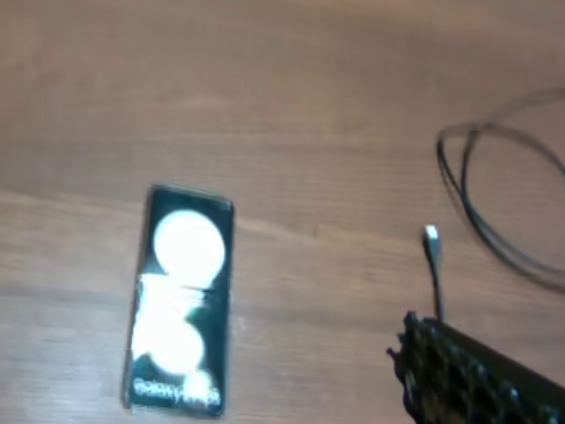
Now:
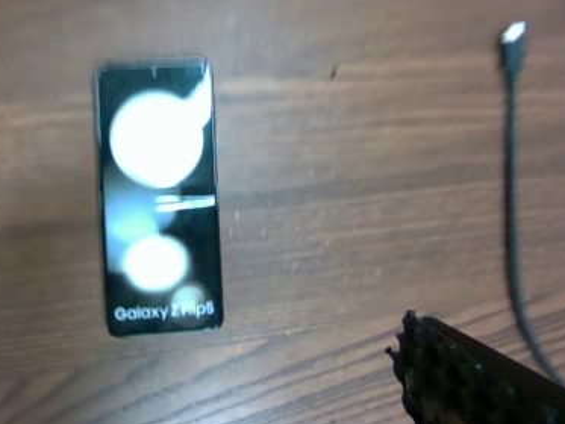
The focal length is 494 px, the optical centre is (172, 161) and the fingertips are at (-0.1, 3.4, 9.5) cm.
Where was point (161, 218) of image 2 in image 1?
[186, 309]
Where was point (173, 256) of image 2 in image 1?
[193, 343]
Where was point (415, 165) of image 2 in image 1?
[375, 314]
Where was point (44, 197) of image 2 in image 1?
[92, 271]
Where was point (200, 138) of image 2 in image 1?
[222, 254]
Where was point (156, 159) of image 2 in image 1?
[187, 262]
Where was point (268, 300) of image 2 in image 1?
[260, 401]
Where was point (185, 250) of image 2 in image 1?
[202, 340]
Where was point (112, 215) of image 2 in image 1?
[145, 298]
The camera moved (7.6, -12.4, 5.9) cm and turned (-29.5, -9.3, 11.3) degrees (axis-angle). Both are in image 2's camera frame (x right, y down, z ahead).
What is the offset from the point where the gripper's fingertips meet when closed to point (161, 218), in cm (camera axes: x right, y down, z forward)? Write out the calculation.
Same point in image 1: (186, 309)
Lens distortion: small
With the camera's turn undone = (186, 309) rotated by (29.5, 9.3, -11.3) degrees = (271, 36)
Shift in y = 36 - 218 = -182 px
Pixels from centre = 36 - 161 = -125 px
Depth = (focal length * move down - pixels from centre * move ahead) / shift = (494 * (-12.4) - (-125) * 5.9) / (-182) = (-6125.6 - (-737.5)) / (-182) = -5388.1 / (-182) = 29.6 cm
Right of the camera = (x - centre x) * depth / focal length = (161 - 172) * 29.6 / 494 = -0.7 cm
Down from the camera = (y - centre y) * depth / focal length = (218 - 161) * 29.6 / 494 = 3.4 cm
Offset = (right, down, depth) - fingertips = (-0.7, 3.4, 29.6) - (-0.1, 3.4, 9.5) = (-0.6, 0.0, 20.1) cm
Would closing now pinch that exact spot? no
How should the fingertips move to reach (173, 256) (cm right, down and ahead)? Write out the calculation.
Same point in image 1: (193, 343)
Lens distortion: small
With the camera's turn undone = (193, 343) rotated by (29.5, 9.3, -11.3) degrees = (283, 67)
Shift in y = 67 - 256 = -189 px
Pixels from centre = 67 - 161 = -94 px
Depth = (focal length * move down - pixels from centre * move ahead) / shift = (494 * (-12.4) - (-94) * 5.9) / (-189) = (-6125.6 - (-554.6)) / (-189) = -5571 / (-189) = 29.5 cm
Right of the camera = (x - centre x) * depth / focal length = (173 - 172) * 29.5 / 494 = 0.1 cm
Down from the camera = (y - centre y) * depth / focal length = (256 - 161) * 29.5 / 494 = 5.7 cm
Offset = (right, down, depth) - fingertips = (0.1, 5.7, 29.5) - (-0.1, 3.4, 9.5) = (0.2, 2.3, 20.0) cm
Would closing now pinch that exact spot? no
